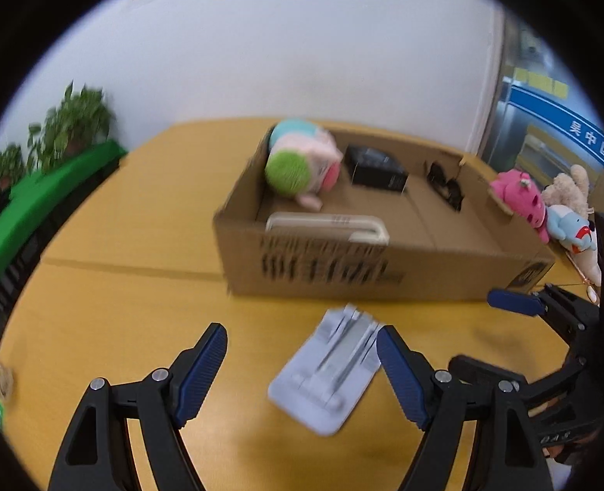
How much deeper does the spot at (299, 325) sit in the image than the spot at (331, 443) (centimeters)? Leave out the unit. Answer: 7.8
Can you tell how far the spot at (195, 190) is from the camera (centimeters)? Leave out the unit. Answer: 37.6
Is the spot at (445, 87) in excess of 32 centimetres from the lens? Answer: yes
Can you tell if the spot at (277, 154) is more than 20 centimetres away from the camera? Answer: yes
